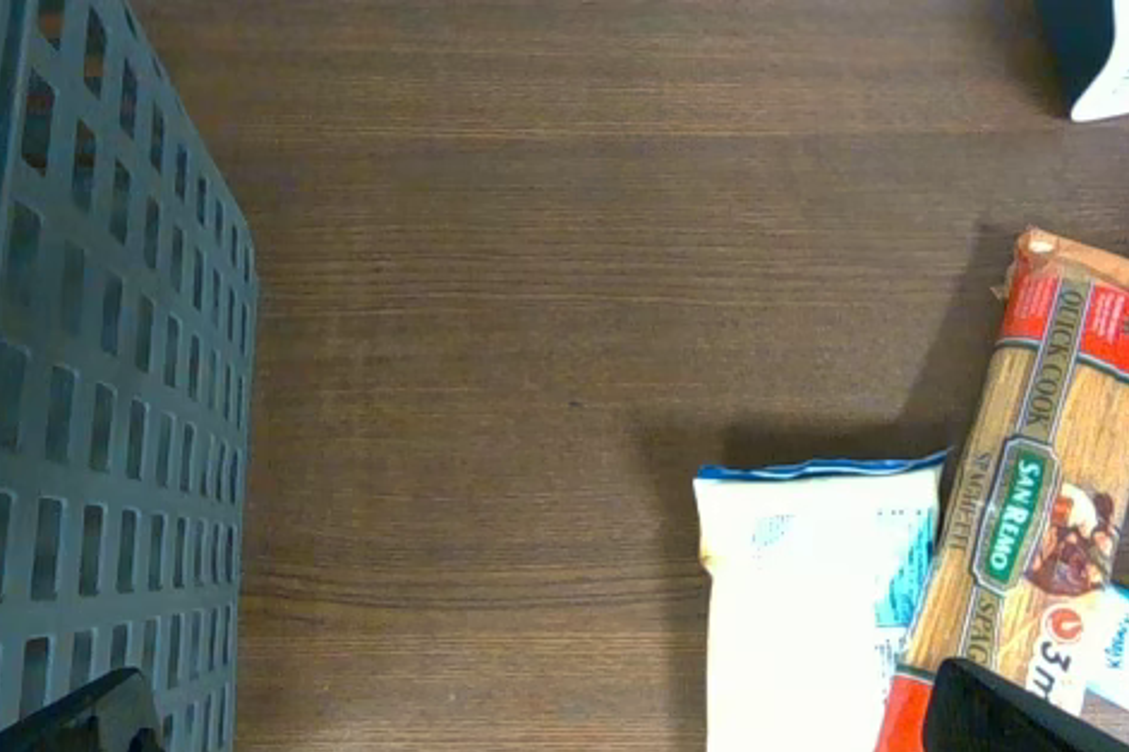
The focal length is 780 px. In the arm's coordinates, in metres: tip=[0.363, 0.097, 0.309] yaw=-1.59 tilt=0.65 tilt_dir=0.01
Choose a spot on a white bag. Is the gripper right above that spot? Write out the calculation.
White bag: at (832, 650)
Spot straight below the gripper: (556, 614)
Offset right in the picture ≈ 0.135 m
Offset up in the picture ≈ -0.015 m
Picture right, in the arm's axes = (cos(yaw), sin(yaw)) = (cos(-1.59), sin(-1.59)) = (-0.019, -1.000)
Picture up, in the arm's axes = (-sin(yaw), cos(yaw)) = (1.000, -0.019)
Move = offset right × picture right + offset up × picture up = 0.135 × (-0.019, -1.000) + (-0.015) × (1.000, -0.019) = (-0.018, -0.135) m
New position = tip + move = (0.363, 0.097) + (-0.018, -0.135) = (0.345, -0.038) m
Distance to move = √((-0.018)² + (-0.135)²) = 0.136 m
Lined up (within 0.02 m)? 0.136 ≥ 0.02, so no
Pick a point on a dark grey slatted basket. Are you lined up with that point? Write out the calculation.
Dark grey slatted basket: at (41, 405)
Spot straight below the gripper: (556, 614)
Offset right in the picture ≈ -0.127 m
Offset up in the picture ≈ 0.057 m
Picture right, in the arm's axes = (cos(yaw), sin(yaw)) = (cos(-1.59), sin(-1.59)) = (-0.019, -1.000)
Picture up, in the arm's axes = (-sin(yaw), cos(yaw)) = (1.000, -0.019)
Move = offset right × picture right + offset up × picture up = -0.127 × (-0.019, -1.000) + 0.057 × (1.000, -0.019) = (0.059, 0.126) m
New position = tip + move = (0.363, 0.097) + (0.059, 0.126) = (0.422, 0.223) m
Distance to move = √(0.059² + 0.126²) = 0.139 m
Lined up (within 0.02 m)? 0.139 ≥ 0.02, so no
